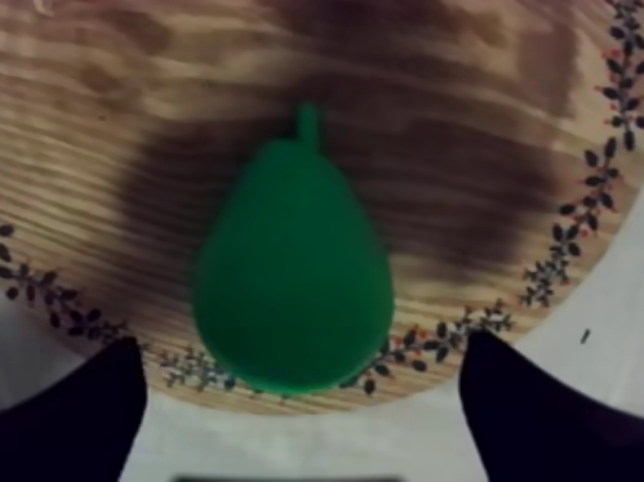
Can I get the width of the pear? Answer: 5.9 cm
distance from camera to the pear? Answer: 13.8 cm
